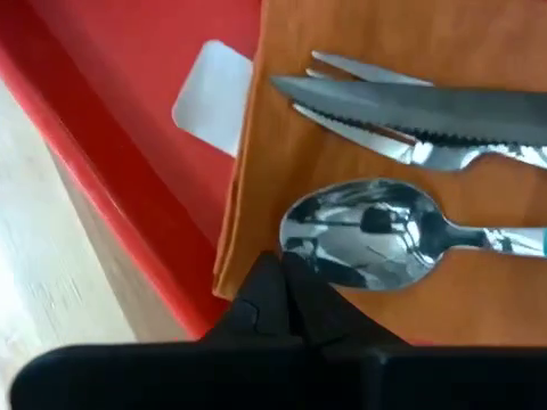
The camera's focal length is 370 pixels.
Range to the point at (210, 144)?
14.8 centimeters

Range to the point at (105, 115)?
14.8 centimeters

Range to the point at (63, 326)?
15.6 centimeters

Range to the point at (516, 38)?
13.1 centimeters

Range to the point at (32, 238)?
15.8 centimeters

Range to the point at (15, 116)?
15.8 centimeters

